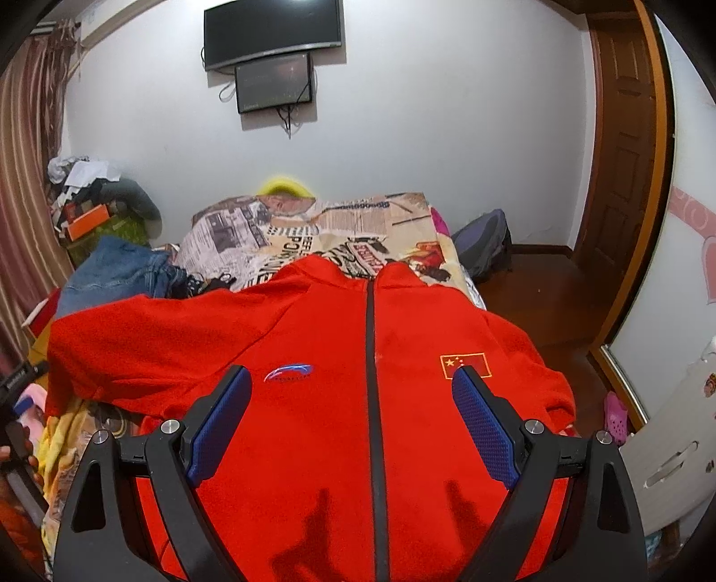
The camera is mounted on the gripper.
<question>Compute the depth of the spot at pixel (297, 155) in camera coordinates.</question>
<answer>1327 mm</answer>
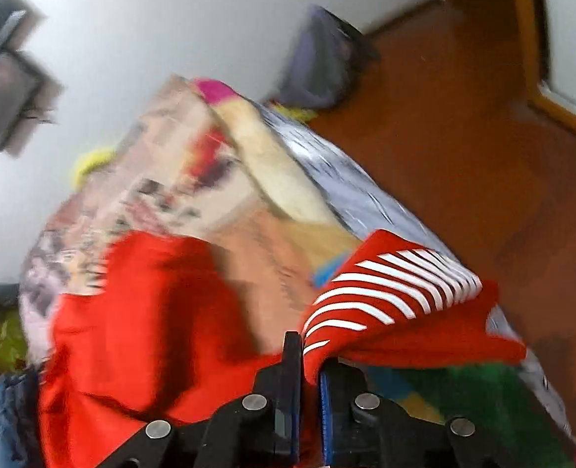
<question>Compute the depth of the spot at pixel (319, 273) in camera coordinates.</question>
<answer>224 mm</answer>
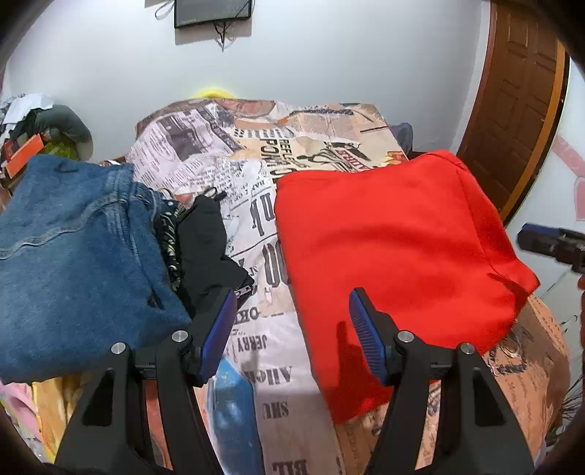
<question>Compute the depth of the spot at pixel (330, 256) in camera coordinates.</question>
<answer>186 mm</answer>
